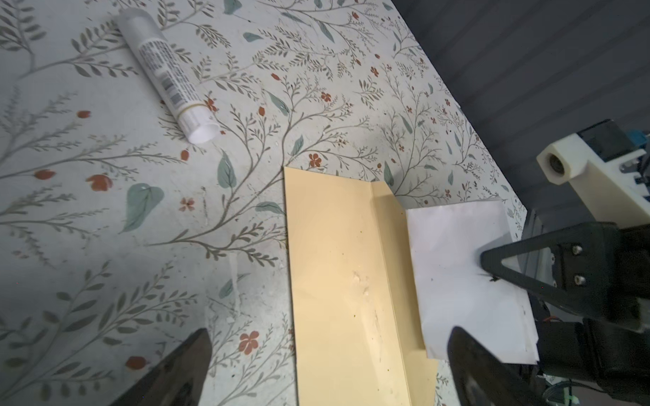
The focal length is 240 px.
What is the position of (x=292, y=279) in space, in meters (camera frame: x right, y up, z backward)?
(-0.027, -0.059, -0.199)

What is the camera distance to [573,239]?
0.597 ft

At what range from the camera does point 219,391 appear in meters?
0.151

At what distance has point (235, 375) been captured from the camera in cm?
15.8

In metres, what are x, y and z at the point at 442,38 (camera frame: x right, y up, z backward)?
(0.250, 0.328, -0.507)

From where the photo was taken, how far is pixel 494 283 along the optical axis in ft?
0.687

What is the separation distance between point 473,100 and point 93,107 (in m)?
0.614

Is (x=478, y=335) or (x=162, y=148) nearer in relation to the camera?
(x=162, y=148)

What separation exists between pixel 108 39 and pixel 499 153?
65.0 cm

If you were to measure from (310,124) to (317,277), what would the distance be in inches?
6.01

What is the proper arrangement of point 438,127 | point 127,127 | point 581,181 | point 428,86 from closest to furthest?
point 127,127
point 581,181
point 438,127
point 428,86

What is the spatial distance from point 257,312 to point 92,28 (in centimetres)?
23.5

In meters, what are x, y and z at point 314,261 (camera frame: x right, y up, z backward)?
(-0.009, -0.049, -0.214)

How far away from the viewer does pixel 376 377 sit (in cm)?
20.8

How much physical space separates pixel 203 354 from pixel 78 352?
96 mm

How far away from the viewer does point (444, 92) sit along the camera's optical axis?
485 mm

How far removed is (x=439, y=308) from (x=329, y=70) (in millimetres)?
289

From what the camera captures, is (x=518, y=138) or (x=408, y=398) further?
(x=518, y=138)

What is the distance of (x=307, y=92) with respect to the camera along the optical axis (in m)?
0.280

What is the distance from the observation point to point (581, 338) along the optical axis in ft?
0.936

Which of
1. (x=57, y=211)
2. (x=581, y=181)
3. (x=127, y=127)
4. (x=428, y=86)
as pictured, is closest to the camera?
(x=57, y=211)

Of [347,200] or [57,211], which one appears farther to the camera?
[347,200]

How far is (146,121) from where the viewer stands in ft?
0.595
